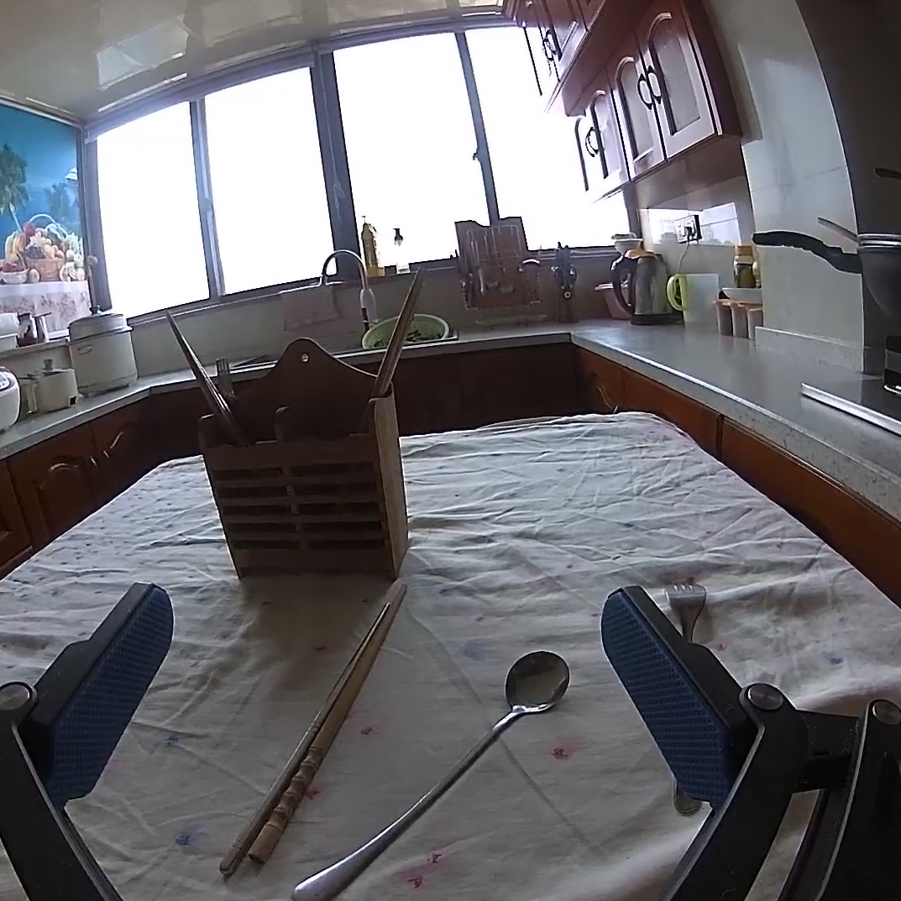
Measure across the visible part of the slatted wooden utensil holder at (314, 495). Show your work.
Real size: about 18.9 cm
Opposite edges: (290, 345), (312, 572)
Apparent size = sqrt((312 - 290)^2 + (572 - 345)^2) = 228 px
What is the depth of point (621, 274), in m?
1.48
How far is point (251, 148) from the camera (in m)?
2.16
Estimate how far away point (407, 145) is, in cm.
207.5
